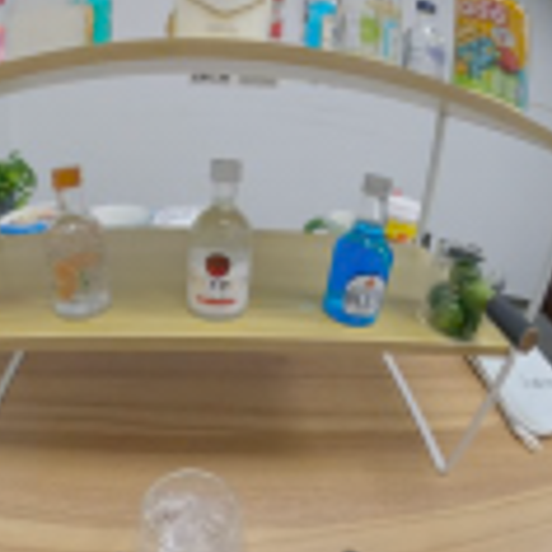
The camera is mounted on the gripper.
Estimate the distance between the camera and the surface at (x=362, y=451).
(A) 0.04m
(B) 0.17m
(C) 0.08m
(D) 0.37m
Answer: D
Tell me the distance between the camera and the surface at (x=254, y=521).
(A) 0.18m
(B) 0.29m
(C) 0.07m
(D) 0.11m
Answer: B
Find the distance between the surface at (x=128, y=95) and the camera.
(A) 1.77m
(B) 2.66m
(C) 4.00m
Answer: A
